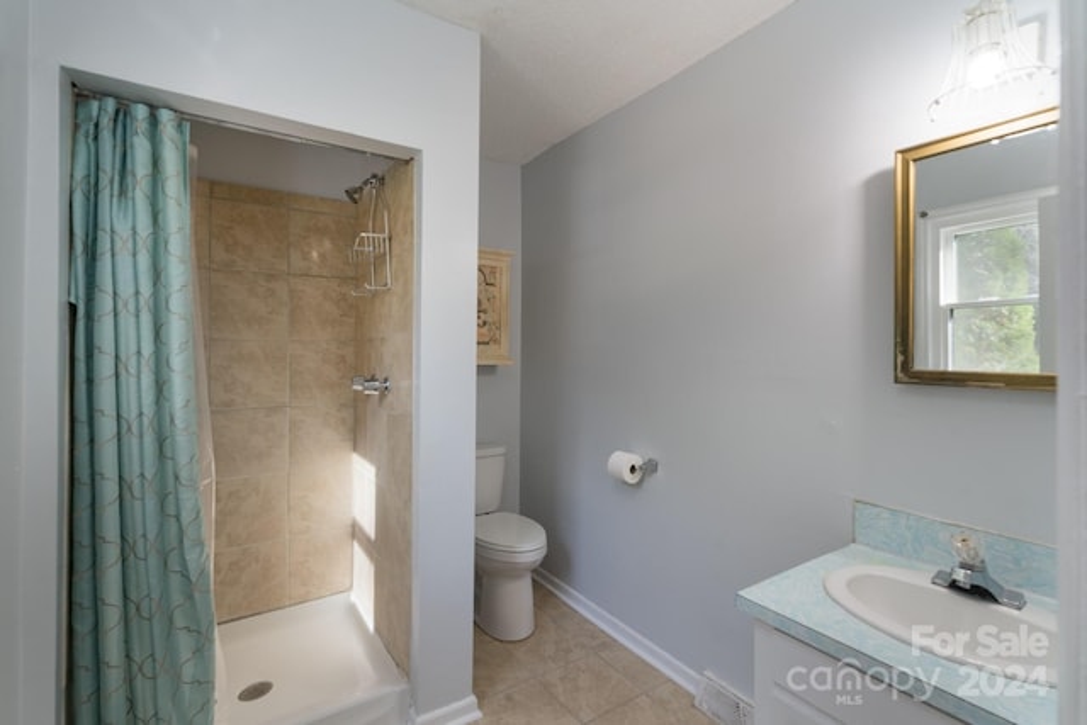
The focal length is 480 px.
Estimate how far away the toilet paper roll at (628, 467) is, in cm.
212.9
